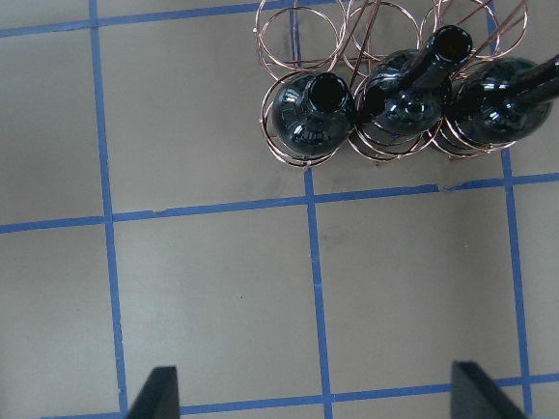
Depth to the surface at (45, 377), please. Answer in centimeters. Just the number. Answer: 54.0
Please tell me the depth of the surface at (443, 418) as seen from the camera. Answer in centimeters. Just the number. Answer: 53.4
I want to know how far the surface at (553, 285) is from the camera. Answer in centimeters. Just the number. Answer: 53.4
